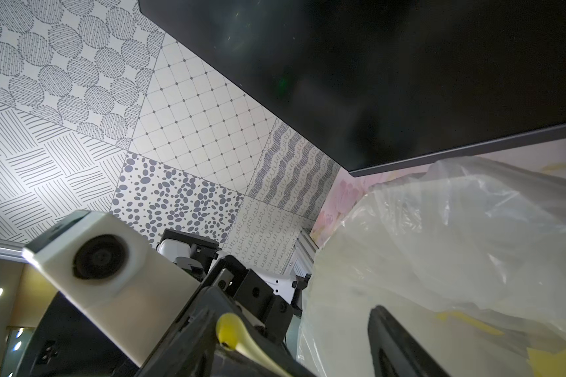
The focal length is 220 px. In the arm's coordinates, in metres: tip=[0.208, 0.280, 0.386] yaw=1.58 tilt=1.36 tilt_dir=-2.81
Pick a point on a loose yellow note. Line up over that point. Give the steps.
Loose yellow note: at (231, 330)
Spot straight below the gripper: (548, 372)
Gap right in the image ≈ -0.018 m
Gap up in the image ≈ -0.003 m
Image right, in the arm's axes = (cos(yaw), sin(yaw)) = (cos(1.58), sin(1.58)) = (-0.009, 1.000)
Image up, in the arm's axes = (-sin(yaw), cos(yaw)) = (-1.000, -0.009)
Move = gap right × image right + gap up × image up = -0.018 × (-0.009, 1.000) + (-0.003) × (-1.000, -0.009) = (0.003, -0.018) m
Target = tip + move = (0.208, 0.280) + (0.003, -0.018) = (0.211, 0.262) m
Length of the move = √(0.003² + (-0.018)²) = 0.018 m
Already lined up (within 0.02 m)? 0.018 < 0.02, so yes
